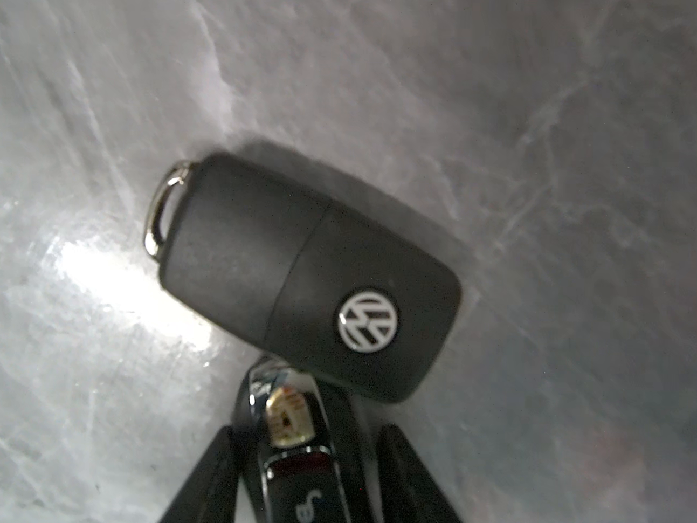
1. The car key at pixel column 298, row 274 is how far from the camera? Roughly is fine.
3 in
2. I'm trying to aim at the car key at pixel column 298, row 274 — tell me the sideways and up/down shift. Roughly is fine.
0 in right, then 2 in up
